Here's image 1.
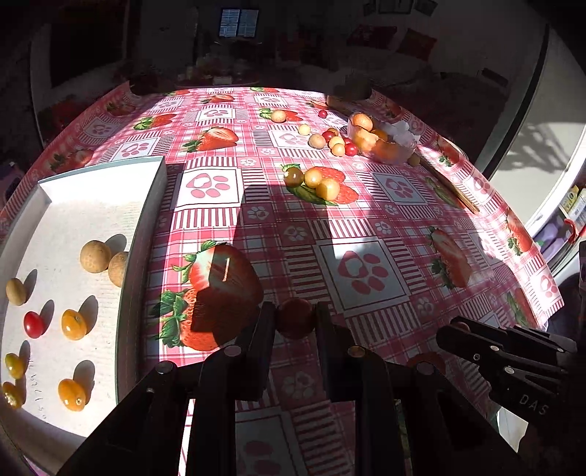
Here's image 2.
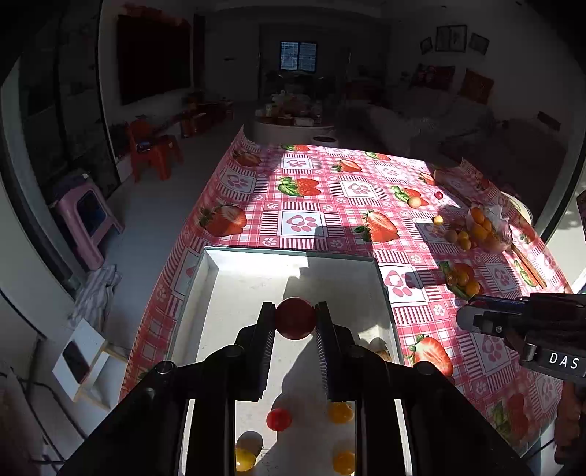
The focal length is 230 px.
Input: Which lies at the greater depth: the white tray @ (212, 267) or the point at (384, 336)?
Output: It's the white tray @ (212, 267).
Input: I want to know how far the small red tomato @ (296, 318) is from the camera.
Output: 0.110 m.
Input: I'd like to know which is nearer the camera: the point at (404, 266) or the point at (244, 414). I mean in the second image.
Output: The point at (244, 414).
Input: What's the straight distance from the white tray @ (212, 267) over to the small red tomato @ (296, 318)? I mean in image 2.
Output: Just about 0.187 m.
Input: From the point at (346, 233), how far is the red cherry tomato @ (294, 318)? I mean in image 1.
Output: Just about 0.121 m.
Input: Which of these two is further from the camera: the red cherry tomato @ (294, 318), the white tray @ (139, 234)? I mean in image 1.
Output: The white tray is more distant.
